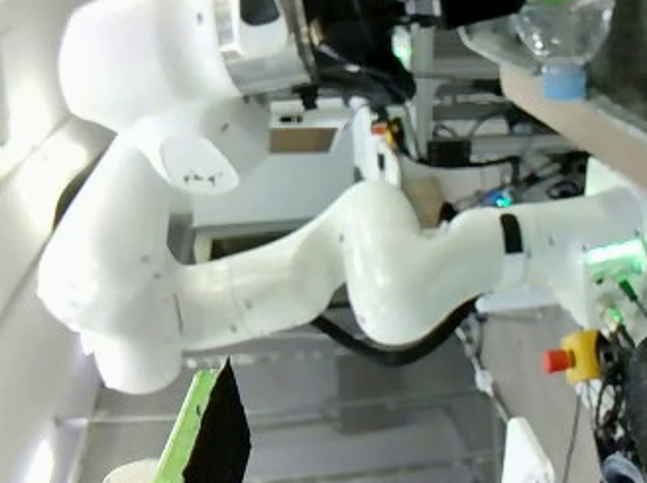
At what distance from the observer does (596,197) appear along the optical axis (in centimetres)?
92.9

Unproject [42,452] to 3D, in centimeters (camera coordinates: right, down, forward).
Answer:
(-147.5, 110.3, 347.3)

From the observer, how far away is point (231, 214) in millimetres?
5529

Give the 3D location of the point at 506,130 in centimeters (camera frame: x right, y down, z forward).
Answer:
(64.3, -39.1, 247.7)

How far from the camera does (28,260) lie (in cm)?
358.6

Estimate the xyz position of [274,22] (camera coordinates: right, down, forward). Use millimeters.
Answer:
(-30, -127, 407)

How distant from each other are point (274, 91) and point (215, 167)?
0.244 feet

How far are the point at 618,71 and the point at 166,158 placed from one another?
1.232 feet

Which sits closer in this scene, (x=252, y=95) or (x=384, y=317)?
(x=252, y=95)

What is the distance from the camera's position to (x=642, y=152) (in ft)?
2.023

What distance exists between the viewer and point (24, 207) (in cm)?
358.1

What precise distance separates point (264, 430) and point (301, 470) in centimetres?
36.6

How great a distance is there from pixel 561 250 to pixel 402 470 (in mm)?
3349

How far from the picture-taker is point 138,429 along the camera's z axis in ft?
12.512

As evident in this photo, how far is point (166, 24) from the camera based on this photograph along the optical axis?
1.415 feet

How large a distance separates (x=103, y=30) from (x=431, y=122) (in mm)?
1986

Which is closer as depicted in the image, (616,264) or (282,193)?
(616,264)

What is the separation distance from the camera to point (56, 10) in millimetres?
4154

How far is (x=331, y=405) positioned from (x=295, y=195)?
5.476ft

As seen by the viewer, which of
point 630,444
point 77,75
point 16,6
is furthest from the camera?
point 16,6

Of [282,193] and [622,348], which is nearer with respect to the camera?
[622,348]

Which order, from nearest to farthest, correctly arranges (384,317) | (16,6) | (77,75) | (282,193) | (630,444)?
(77,75) < (384,317) < (630,444) < (16,6) < (282,193)

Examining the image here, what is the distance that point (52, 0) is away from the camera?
4.077 metres
